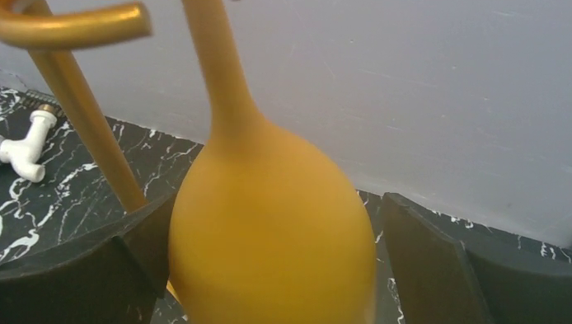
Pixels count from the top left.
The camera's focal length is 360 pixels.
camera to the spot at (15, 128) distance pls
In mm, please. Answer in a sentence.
From where the picture was taken, the spot at (15, 128) is about 455 mm away.
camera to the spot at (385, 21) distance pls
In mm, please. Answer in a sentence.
From where the picture was taken, the spot at (385, 21) is about 281 mm away.
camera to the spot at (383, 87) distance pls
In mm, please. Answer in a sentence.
From where the picture was taken, the spot at (383, 87) is about 329 mm away.
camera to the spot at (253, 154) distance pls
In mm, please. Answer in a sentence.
From where the picture was taken, the spot at (253, 154) is about 93 mm away.
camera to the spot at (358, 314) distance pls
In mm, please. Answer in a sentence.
From where the picture was taken, the spot at (358, 314) is about 113 mm away.
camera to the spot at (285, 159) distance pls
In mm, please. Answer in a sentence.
From where the picture was taken, the spot at (285, 159) is about 97 mm away.
